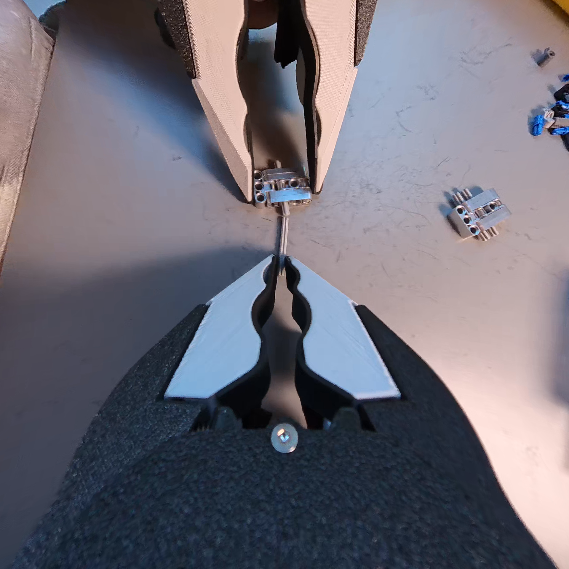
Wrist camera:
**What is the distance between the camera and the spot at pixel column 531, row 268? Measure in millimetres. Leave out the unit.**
170

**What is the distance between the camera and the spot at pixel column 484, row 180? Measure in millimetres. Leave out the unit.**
181

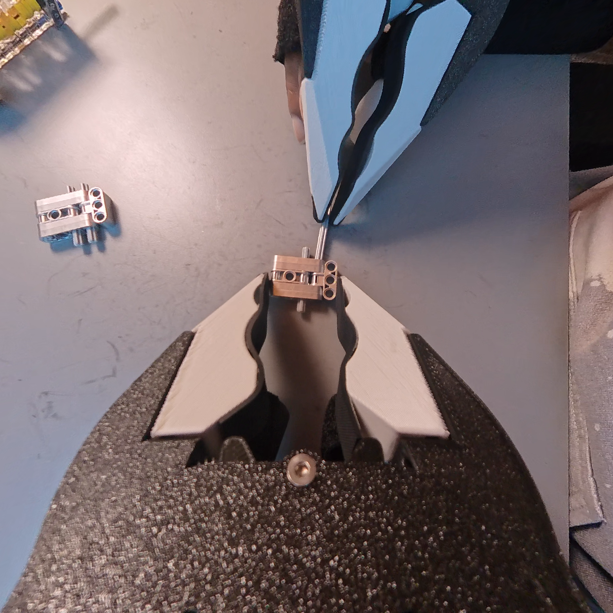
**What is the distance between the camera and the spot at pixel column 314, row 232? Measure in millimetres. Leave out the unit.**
162

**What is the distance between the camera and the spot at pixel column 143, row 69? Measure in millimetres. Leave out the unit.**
181

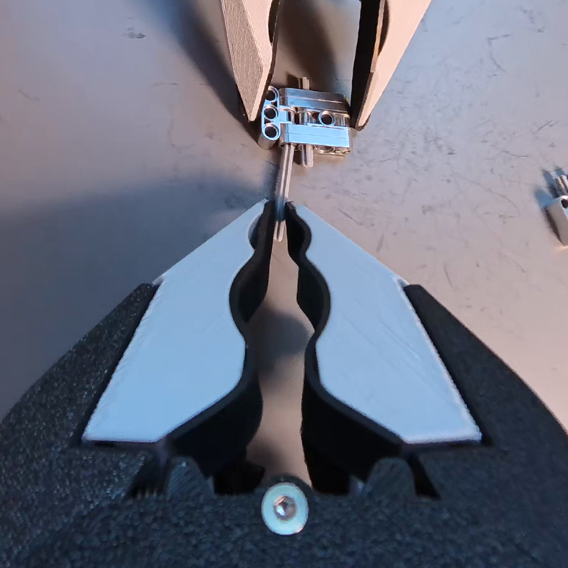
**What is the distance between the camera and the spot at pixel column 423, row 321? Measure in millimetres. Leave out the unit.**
88

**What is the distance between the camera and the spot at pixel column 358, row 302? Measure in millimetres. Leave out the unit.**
92

